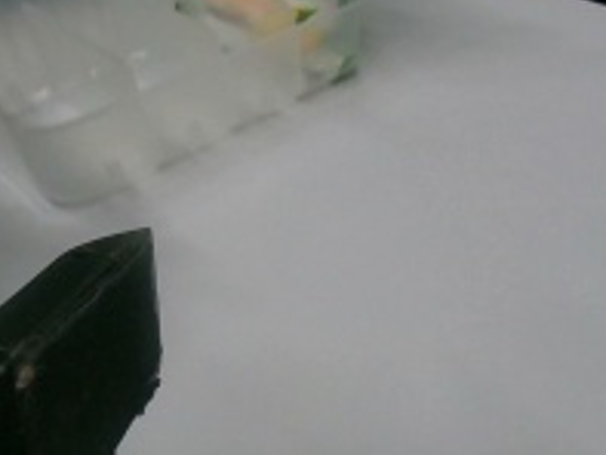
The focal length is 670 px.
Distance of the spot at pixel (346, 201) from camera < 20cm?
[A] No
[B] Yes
A
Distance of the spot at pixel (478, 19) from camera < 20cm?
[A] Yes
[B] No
B
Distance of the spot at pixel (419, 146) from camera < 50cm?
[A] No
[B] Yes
B
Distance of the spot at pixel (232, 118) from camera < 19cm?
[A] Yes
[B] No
B
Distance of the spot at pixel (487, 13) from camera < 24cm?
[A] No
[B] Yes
A
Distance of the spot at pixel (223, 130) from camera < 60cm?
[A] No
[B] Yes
B
